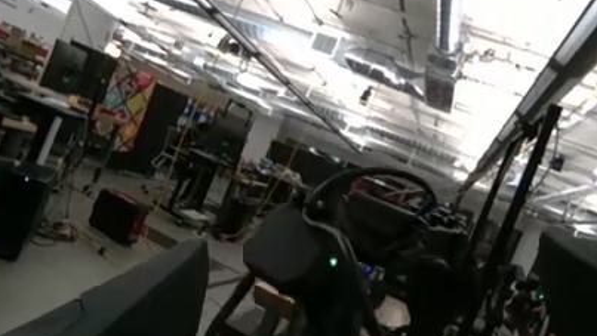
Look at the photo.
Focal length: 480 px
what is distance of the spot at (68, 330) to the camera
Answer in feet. About 0.2 ft.
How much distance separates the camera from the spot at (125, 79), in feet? About 18.3 ft.
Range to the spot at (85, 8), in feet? About 18.3 ft.
